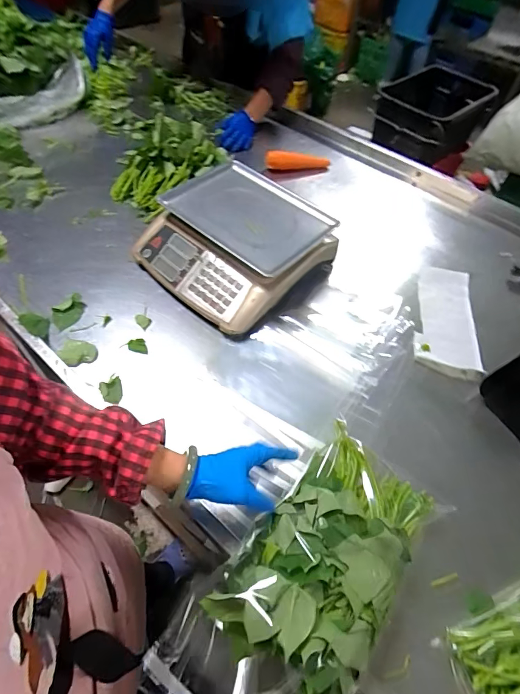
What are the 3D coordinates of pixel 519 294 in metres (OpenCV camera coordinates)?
(0.612, -0.124, 0.897)

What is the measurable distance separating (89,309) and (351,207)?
76.2 centimetres

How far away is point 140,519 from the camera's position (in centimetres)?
129.1

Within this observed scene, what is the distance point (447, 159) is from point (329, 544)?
8.183 ft

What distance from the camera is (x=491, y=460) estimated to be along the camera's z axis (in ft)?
2.205

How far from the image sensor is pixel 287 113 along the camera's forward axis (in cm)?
124.3

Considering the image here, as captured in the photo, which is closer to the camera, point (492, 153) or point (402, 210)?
point (402, 210)

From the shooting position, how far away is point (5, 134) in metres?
1.202

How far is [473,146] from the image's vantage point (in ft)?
7.160

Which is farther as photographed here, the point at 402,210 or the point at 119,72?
the point at 119,72

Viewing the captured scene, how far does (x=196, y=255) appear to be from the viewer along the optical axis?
0.821 m

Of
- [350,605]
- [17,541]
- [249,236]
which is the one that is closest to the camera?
[17,541]

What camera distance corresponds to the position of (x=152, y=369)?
73.6 cm

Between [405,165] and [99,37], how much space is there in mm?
1173

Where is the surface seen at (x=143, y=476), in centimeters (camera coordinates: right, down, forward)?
(-12.6, 14.1, 41.8)

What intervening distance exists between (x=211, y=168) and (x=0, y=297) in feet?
1.820

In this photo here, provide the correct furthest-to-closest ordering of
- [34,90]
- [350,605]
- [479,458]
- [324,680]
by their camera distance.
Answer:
[34,90] → [479,458] → [350,605] → [324,680]

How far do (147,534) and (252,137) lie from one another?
131.4 centimetres

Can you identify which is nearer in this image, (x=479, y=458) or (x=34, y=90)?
(x=479, y=458)

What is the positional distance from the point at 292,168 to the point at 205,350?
68.6 cm

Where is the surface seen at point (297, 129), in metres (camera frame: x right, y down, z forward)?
(0.121, -0.699, 1.248)

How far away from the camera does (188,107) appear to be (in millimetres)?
1361

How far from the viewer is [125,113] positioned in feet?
4.200
